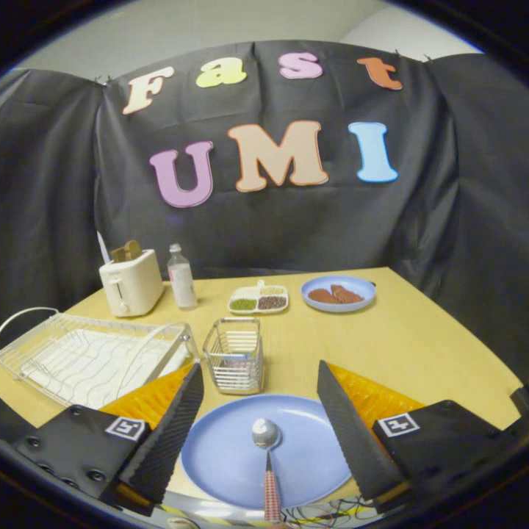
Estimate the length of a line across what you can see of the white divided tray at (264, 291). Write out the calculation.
Physical span ≈ 16.2 cm
Edges: (230, 298), (288, 295)
Span in the image = √((288 − 230)² + (298 − 295)²) = 58 px
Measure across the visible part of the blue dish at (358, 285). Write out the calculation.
Physical span ≈ 20.5 cm
Edges: (301, 294), (375, 294)
Span in the image = 375 − 301 = 74 px
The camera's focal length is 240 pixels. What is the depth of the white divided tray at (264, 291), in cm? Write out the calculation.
Depth = focal length × physical span ÷ span in the image = 240 × 16.2 ÷ 58 = 67.0 cm
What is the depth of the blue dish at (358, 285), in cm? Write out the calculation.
Depth = focal length × physical span ÷ span in the image = 240 × 20.5 ÷ 74 = 66.5 cm
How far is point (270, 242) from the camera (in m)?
0.93
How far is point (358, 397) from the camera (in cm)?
9.7
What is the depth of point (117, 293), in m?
0.57
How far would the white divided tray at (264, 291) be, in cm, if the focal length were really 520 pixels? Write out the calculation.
Depth = focal length × physical span ÷ span in the image = 520 × 16.2 ÷ 58 = 145.2 cm
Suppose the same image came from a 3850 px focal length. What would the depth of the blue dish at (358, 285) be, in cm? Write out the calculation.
Depth = focal length × physical span ÷ span in the image = 3850 × 20.5 ÷ 74 = 1066.6 cm
